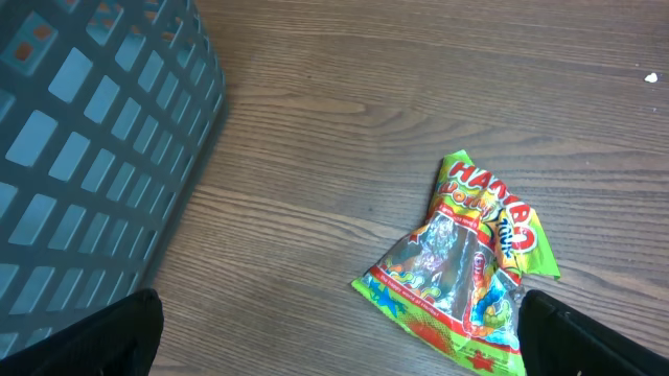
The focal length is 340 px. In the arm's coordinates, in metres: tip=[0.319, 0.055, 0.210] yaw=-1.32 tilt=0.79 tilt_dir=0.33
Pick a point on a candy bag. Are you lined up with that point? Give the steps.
Candy bag: at (442, 283)
Spot straight below the gripper: (353, 308)
Gap right in the image ≈ 0.071 m
Gap up in the image ≈ 0.019 m
Image right, in the arm's axes = (cos(yaw), sin(yaw)) = (cos(-1.32), sin(-1.32)) = (0.248, -0.969)
Image up, in the arm's axes = (-sin(yaw), cos(yaw)) = (0.969, 0.248)
Move = gap right × image right + gap up × image up = 0.071 × (0.248, -0.969) + 0.019 × (0.969, 0.248) = (0.036, -0.064) m
New position = tip + move = (0.319, 0.055) + (0.036, -0.064) = (0.355, -0.009) m
Length of the move = √(0.036² + (-0.064)²) = 0.073 m
Lined up (within 0.02 m)? 0.073 ≥ 0.02, so no
